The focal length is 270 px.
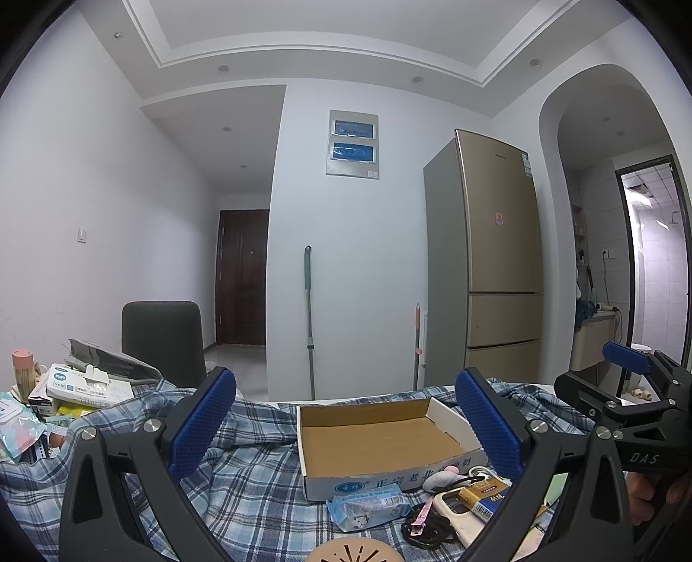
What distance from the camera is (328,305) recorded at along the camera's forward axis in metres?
1.487

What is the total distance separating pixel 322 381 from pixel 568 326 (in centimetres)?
162.4

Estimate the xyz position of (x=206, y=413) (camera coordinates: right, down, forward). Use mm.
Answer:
(-51, 45, 81)

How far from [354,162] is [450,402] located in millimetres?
1460

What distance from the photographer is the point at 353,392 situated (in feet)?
4.921

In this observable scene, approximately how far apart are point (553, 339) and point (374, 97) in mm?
2019

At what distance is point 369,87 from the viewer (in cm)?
151.7

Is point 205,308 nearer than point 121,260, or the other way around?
point 121,260

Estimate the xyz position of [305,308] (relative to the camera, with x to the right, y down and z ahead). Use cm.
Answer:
(-22.6, 9.5, 146.8)

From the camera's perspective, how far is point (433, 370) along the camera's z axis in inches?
57.19

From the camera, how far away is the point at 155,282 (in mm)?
2074

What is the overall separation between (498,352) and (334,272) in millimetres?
975

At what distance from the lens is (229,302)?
3898 mm

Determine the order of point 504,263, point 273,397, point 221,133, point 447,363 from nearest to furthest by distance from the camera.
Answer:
point 504,263
point 447,363
point 273,397
point 221,133

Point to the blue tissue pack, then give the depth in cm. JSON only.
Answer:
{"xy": [368, 506], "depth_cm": 19.1}

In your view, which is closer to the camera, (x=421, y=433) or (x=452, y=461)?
(x=452, y=461)

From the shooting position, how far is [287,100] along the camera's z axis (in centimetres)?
143.4

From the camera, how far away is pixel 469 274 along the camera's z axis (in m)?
1.092
